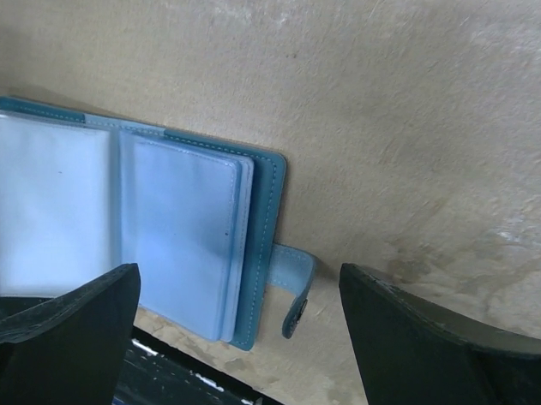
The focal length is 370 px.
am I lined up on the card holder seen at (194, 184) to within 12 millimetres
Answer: no
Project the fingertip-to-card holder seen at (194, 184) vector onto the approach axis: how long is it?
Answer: 37 millimetres
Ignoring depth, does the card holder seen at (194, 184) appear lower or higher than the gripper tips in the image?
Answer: higher
